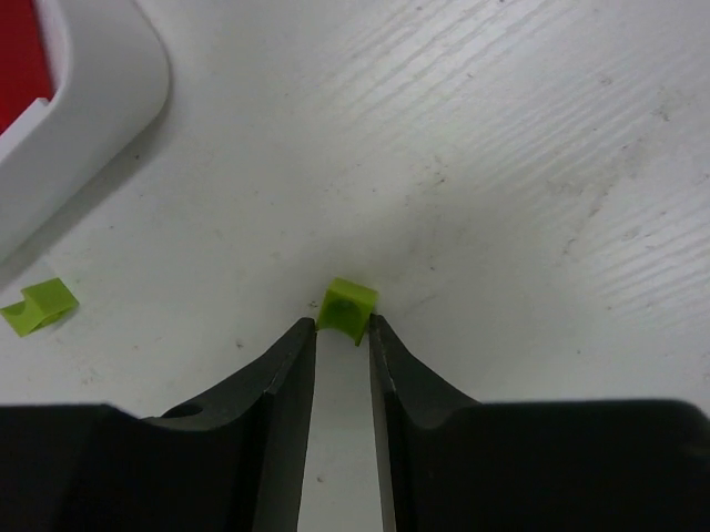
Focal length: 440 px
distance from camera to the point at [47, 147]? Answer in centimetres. 11.8 cm.
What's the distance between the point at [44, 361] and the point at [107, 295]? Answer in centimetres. Estimated: 4.7 cm.
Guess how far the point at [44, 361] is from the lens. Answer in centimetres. The point at [44, 361] sits about 18.2 cm away.
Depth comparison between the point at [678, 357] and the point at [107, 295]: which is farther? The more distant is the point at [107, 295].
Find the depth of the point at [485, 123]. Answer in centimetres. Around 13.1 cm.
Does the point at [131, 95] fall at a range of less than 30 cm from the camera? yes
